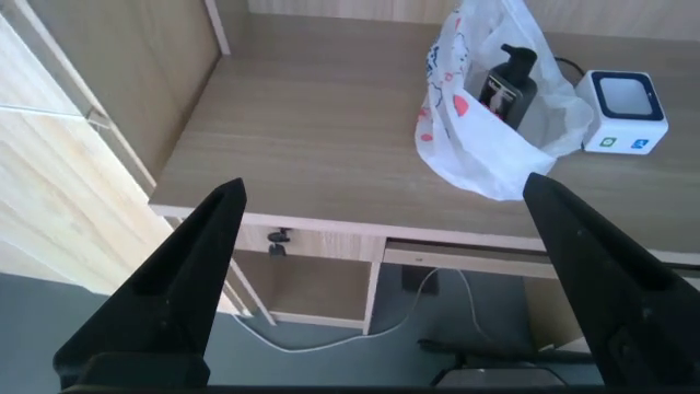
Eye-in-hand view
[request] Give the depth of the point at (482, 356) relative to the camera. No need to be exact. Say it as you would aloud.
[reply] One hundred two centimetres
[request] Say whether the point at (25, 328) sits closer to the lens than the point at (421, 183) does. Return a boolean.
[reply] False
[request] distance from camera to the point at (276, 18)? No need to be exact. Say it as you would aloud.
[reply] Seventy-one centimetres
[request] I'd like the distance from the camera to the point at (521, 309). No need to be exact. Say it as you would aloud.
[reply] One hundred ten centimetres
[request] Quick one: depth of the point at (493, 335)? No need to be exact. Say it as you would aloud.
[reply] One hundred five centimetres
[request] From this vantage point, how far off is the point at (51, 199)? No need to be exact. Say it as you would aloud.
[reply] Fifty-eight centimetres
